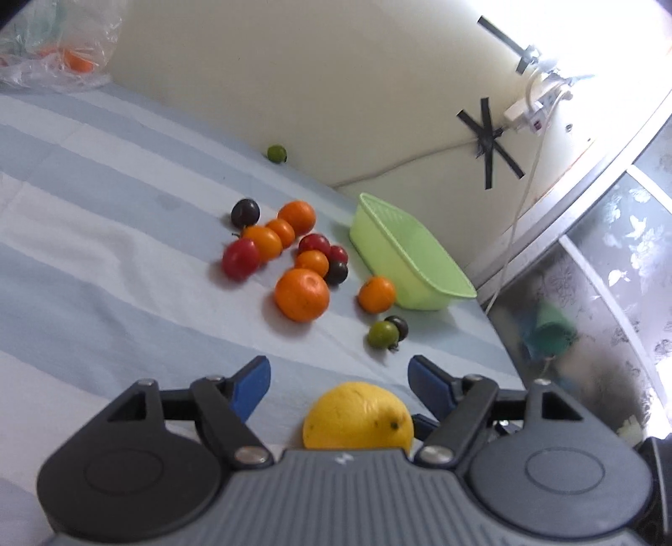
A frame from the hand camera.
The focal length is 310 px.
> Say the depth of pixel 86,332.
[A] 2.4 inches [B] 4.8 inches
B
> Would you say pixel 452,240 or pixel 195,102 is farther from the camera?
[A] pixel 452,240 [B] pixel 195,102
A
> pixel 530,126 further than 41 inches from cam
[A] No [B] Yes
A
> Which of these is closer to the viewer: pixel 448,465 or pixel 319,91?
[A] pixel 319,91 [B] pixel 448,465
B
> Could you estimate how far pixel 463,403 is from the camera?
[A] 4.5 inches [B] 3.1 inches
B
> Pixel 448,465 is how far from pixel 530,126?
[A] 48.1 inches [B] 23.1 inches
B
